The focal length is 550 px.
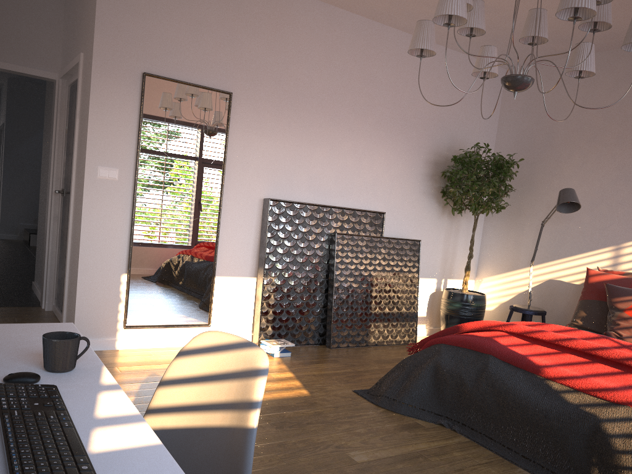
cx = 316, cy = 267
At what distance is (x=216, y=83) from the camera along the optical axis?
417cm

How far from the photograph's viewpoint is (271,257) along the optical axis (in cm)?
453

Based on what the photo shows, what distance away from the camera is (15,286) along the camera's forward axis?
595 centimetres

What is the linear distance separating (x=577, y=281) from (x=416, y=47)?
10.2 feet

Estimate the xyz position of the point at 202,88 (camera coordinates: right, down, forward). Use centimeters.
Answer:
(-85, -134, 411)

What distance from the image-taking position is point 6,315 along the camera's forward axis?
4.69 meters

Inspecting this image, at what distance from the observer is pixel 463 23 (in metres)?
2.61

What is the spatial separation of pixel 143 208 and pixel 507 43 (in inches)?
142

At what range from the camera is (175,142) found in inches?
160

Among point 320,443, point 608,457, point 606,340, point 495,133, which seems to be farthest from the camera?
point 495,133

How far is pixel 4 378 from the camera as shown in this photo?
1.16 metres

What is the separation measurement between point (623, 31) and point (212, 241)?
3.75m

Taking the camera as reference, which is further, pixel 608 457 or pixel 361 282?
pixel 361 282

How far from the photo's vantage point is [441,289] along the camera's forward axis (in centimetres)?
584

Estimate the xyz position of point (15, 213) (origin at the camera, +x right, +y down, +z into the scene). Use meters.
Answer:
(-5.61, -1.01, 10.21)

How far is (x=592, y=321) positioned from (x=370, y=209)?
6.91 feet

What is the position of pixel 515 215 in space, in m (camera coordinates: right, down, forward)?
(2.08, -0.54, 5.70)

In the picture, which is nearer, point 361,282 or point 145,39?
point 145,39

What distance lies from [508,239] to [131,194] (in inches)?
151

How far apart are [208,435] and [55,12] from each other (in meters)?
4.85

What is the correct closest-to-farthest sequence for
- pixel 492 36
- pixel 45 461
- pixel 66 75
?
pixel 45 461
pixel 66 75
pixel 492 36

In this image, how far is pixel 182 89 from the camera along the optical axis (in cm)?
403

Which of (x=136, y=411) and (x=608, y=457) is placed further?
(x=608, y=457)
